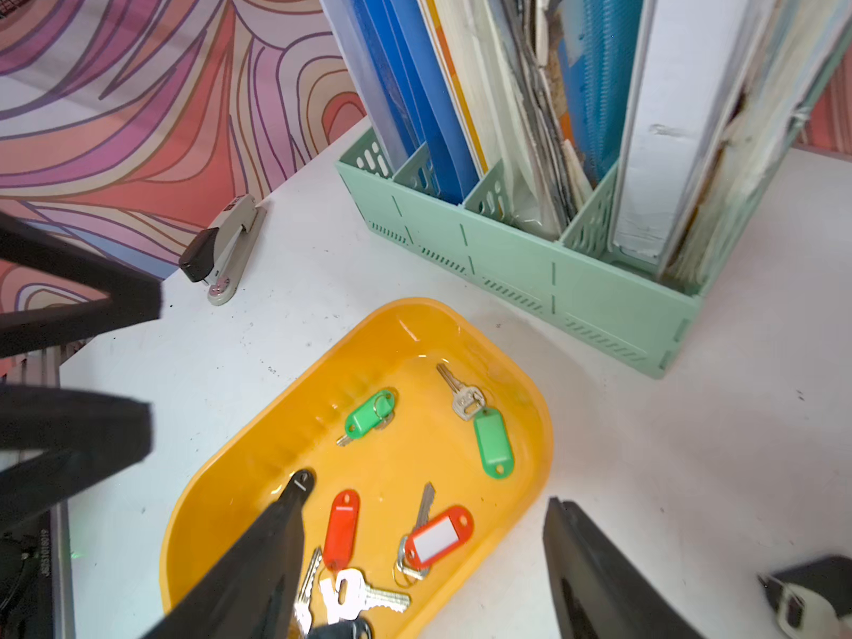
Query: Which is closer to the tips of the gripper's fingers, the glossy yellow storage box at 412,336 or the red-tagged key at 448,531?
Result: red-tagged key
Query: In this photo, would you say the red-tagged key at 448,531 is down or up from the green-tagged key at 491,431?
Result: down
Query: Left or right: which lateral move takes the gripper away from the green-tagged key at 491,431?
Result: left
